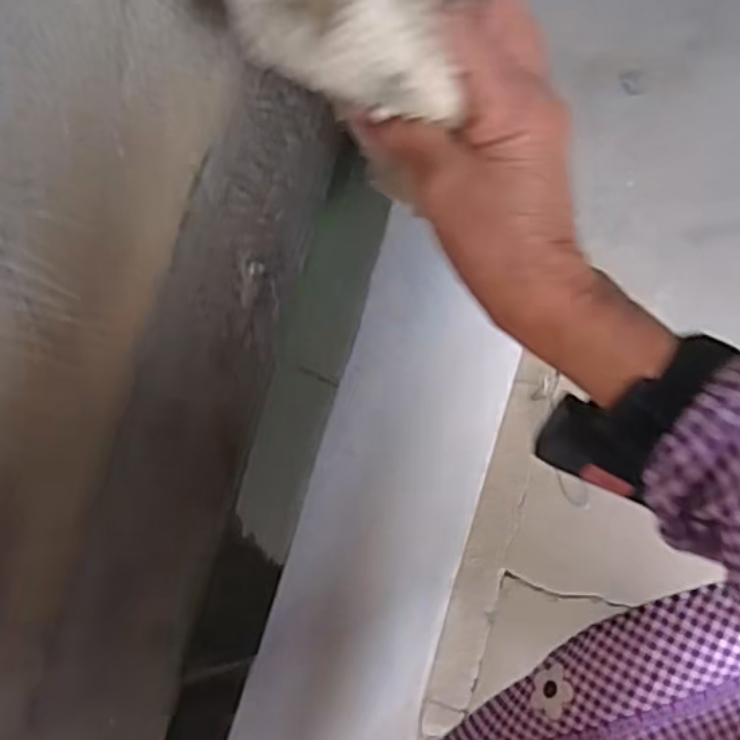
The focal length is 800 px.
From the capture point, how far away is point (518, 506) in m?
1.264

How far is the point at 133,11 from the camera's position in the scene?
1.109ft

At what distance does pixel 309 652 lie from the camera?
0.740 metres

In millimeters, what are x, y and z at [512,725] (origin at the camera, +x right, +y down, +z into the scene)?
(108, 269, 582)

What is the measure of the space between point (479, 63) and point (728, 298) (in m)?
1.143

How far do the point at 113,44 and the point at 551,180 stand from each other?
0.577ft

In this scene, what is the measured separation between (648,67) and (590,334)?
50.15 inches

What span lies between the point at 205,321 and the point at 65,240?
0.253 feet

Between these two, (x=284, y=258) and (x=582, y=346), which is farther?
(x=284, y=258)

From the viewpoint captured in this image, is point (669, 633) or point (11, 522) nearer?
point (11, 522)

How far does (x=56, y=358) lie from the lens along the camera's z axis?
34.1 cm

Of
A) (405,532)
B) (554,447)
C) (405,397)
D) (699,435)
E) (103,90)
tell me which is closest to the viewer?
(699,435)

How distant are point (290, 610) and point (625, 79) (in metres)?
1.100

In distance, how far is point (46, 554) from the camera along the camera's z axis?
0.355 m

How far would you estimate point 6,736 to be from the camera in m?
0.348

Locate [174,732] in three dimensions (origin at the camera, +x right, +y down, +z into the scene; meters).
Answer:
(-0.086, 0.164, 0.370)

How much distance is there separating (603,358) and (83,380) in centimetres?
21.6

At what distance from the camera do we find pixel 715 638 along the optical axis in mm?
500

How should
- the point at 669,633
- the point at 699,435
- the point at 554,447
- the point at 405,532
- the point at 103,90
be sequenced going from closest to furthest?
1. the point at 699,435
2. the point at 103,90
3. the point at 554,447
4. the point at 669,633
5. the point at 405,532

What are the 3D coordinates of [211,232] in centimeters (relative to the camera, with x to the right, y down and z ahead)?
(-7.1, -6.3, 39.8)

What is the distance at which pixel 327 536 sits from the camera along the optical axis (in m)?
0.721

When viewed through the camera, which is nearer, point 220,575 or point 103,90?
point 103,90

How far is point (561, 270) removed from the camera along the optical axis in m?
0.328
